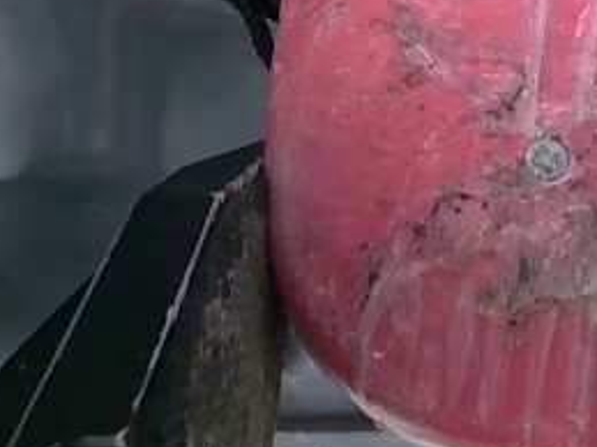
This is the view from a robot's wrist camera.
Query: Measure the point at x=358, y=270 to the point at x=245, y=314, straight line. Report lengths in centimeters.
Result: Approximately 1.1 centimeters.
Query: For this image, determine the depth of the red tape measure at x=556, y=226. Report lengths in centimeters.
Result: 7.8 centimeters or so.
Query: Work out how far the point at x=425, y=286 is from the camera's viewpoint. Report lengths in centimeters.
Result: Its depth is about 8.2 centimeters.
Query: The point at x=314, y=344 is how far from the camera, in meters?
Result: I'd estimate 0.086 meters.
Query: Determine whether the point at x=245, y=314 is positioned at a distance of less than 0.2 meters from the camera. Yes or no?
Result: Yes
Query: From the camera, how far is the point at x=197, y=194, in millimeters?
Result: 81 millimeters.
